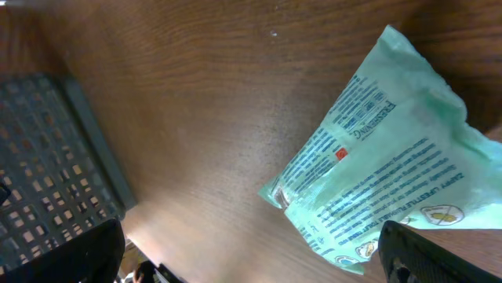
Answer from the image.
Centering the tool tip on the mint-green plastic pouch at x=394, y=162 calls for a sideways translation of 0.055 m right.
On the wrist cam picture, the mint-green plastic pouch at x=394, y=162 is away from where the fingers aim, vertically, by 0.024 m up.
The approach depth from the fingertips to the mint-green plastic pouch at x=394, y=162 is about 0.012 m.
